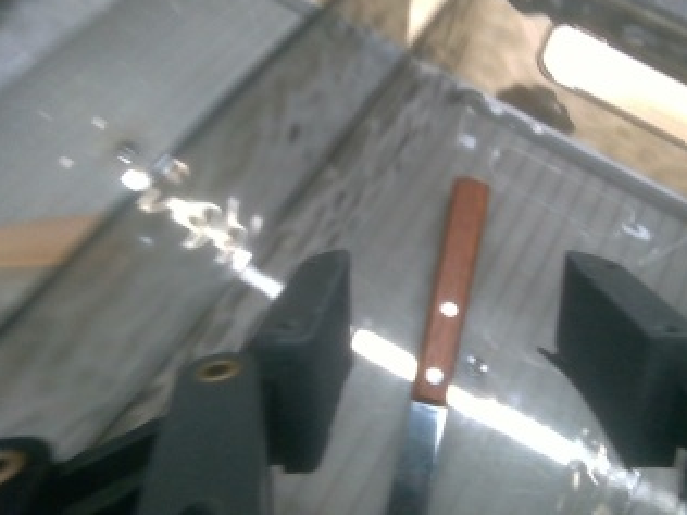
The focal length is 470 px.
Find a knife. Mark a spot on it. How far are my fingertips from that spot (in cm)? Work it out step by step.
Where the fingertips would meet: pixel (449, 291), depth ~ 11.2 cm
Knife: pixel (466, 218), depth ~ 20.5 cm
Ahead = object depth - fingertip depth = 20.5 - 11.2 = 9.3 cm
Right of the fingertips ~ 1.5 cm
Down from the fingertips ~ -2.5 cm
Straight-line distance = sqrt(ahead**2 + right**2 + down**2) = sqrt(9.3**2 + 1.5**2 + (-2.5)**2) = 9.7 cm
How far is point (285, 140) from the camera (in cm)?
18.4
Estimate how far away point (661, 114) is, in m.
0.200
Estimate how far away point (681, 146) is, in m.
0.208
